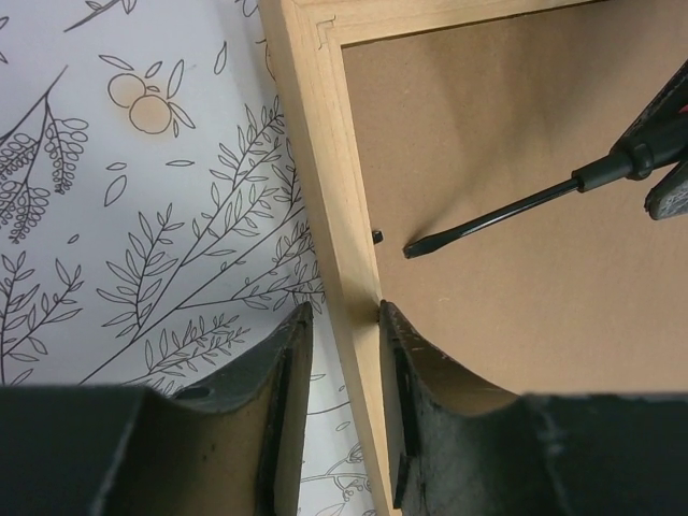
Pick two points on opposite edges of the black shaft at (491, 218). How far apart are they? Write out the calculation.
Physical size ≈ 6.7 cm
Endpoints: (404, 254), (579, 184)
Size in pixels = √((579 − 404)² + (254 − 184)²) = 188 px
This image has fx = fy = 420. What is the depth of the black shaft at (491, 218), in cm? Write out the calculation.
Depth = focal length × physical size / size in pixels = 420 × 6.7 / 188 = 15.0 cm
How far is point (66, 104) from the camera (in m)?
0.10
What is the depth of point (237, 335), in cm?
14.1
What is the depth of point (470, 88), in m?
0.16
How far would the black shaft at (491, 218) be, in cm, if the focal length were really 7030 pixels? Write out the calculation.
Depth = focal length × physical size / size in pixels = 7030 × 6.7 / 188 = 250.5 cm
